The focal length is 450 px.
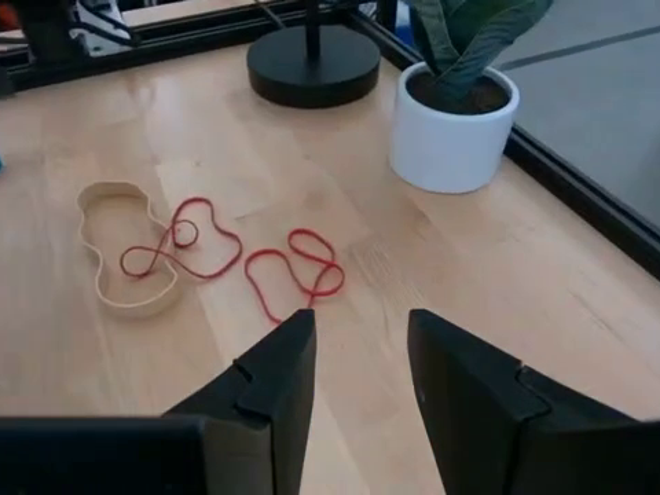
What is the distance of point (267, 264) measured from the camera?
1.082 ft

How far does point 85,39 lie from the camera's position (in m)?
0.50

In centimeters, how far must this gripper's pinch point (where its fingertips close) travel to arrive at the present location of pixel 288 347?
3.1

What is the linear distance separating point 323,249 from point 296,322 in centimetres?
24.4

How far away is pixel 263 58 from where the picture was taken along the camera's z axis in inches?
19.31

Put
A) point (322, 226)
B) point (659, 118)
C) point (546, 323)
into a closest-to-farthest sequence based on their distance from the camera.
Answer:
point (546, 323), point (322, 226), point (659, 118)

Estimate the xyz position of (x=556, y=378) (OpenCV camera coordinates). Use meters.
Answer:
(0.137, 0.080, 0.272)

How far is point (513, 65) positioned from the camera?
2299mm

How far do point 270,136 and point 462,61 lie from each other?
0.638ft

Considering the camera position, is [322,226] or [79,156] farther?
[79,156]

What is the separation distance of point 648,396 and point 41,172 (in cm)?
49.8

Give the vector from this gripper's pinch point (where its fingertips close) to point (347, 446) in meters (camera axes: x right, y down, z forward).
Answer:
(0.002, 0.090, 0.135)

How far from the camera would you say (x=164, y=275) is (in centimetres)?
32.2

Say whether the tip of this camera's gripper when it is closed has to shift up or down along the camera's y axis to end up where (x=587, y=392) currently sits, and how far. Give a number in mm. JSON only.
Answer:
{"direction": "down", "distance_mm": 67}

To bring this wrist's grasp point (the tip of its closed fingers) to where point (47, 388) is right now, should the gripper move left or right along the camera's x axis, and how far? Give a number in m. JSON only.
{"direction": "left", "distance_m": 0.179}

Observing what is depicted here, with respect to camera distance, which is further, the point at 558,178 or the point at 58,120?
the point at 58,120

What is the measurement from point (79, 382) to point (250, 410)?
0.849 feet

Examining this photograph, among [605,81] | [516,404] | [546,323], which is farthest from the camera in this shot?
[605,81]

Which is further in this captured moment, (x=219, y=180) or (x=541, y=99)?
(x=541, y=99)

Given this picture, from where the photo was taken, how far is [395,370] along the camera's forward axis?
10.81 inches

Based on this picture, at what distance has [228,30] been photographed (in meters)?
0.56

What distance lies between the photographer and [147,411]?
255 mm

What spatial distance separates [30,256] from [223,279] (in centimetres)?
15.4

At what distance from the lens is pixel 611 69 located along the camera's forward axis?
2.27 meters

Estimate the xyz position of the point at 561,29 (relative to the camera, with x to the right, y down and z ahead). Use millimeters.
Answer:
(1324, -1248, 2578)

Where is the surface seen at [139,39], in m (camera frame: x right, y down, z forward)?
(-0.234, -0.255, 0.537)

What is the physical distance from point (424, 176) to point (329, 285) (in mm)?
130
